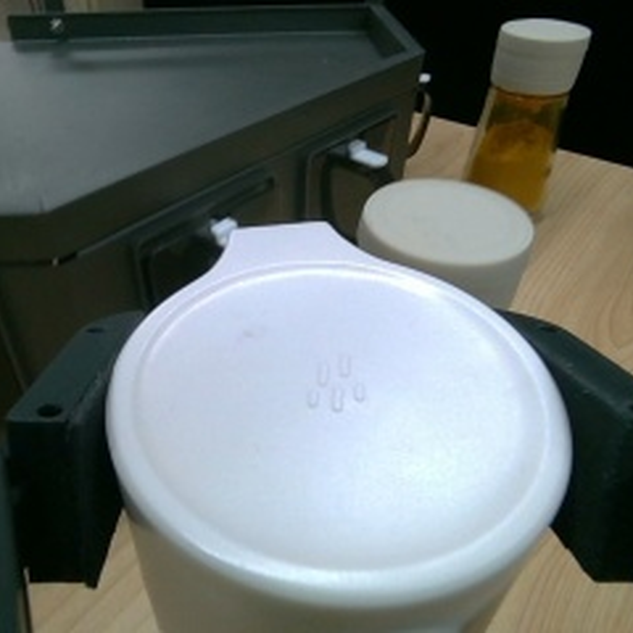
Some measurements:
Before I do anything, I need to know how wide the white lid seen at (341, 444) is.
About 5.6 cm
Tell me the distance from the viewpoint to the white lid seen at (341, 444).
About 6.8 cm
